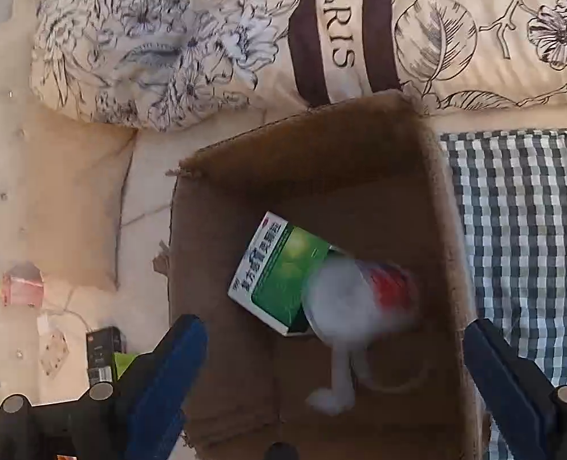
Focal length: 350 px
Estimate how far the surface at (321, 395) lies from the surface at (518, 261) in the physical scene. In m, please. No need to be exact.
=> Estimated: 0.24 meters.
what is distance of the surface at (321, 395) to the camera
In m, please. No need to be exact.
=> The camera is 0.34 meters from the surface at (321, 395).
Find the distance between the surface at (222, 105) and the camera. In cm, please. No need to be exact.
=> It's about 44 centimeters away.
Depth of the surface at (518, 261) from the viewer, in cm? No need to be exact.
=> Looks like 27 centimeters.
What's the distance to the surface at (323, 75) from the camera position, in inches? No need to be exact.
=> It's about 14 inches away.
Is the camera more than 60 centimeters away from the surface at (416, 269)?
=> No
